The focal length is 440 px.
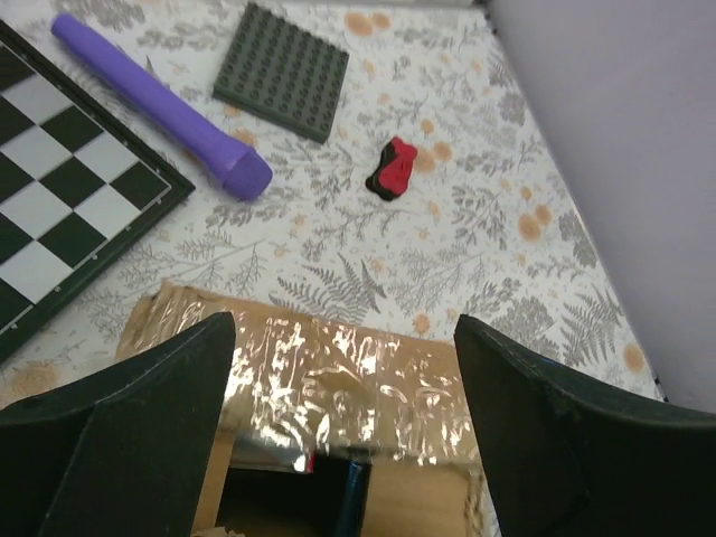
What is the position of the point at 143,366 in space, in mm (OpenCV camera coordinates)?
(-45, 21, 96)

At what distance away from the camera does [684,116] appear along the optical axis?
0.551m

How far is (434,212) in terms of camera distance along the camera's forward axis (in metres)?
0.535

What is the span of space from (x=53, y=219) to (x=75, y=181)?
0.037 metres

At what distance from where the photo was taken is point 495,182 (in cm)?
59.5

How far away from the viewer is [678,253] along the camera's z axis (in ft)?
1.943

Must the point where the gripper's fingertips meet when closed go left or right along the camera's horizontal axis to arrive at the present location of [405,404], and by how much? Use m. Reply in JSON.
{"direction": "right", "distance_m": 0.028}

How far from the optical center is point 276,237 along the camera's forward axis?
1.442 ft

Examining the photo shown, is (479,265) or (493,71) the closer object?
(479,265)

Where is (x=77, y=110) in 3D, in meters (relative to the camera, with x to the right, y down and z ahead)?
(-0.233, -0.140, 0.373)

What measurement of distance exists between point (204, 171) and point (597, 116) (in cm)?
56.3

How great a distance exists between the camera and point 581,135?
663 mm

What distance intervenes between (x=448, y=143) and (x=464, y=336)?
0.487 metres

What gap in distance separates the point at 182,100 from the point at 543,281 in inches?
19.08

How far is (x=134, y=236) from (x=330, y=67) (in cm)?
29.3

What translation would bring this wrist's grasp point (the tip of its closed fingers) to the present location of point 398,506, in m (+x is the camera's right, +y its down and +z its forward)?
(0.024, 0.087, 0.047)

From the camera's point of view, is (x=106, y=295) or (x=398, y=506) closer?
(x=398, y=506)

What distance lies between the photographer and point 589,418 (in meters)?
0.069

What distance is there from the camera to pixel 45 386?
0.326 metres

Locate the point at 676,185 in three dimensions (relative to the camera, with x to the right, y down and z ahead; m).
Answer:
(0.434, -0.116, 0.575)

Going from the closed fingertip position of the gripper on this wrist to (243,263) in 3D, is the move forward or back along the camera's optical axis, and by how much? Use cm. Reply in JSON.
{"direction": "forward", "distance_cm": 26.8}

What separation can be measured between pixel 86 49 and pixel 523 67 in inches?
24.71

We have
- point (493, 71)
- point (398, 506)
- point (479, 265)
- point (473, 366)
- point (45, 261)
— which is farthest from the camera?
point (493, 71)

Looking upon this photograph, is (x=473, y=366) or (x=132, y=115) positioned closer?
(x=473, y=366)

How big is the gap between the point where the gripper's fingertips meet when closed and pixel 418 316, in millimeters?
344

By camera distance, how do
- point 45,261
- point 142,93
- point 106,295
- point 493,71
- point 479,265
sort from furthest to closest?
point 493,71 → point 479,265 → point 142,93 → point 106,295 → point 45,261

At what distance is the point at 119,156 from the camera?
376 millimetres
